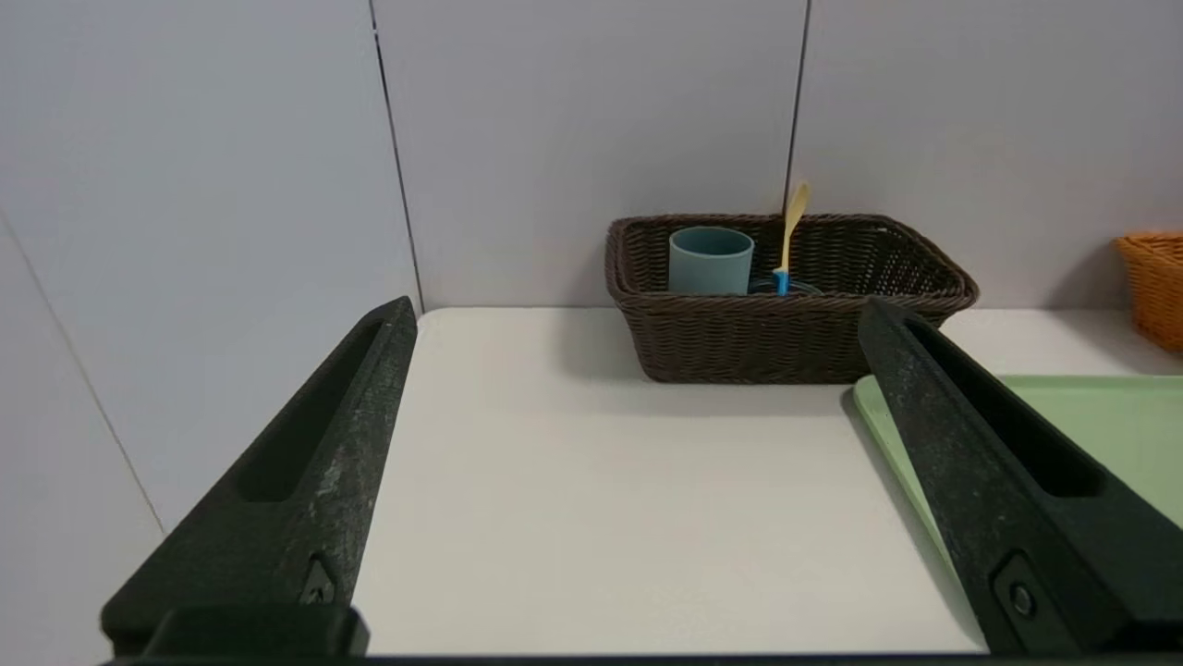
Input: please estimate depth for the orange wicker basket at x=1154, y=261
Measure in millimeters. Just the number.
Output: 552
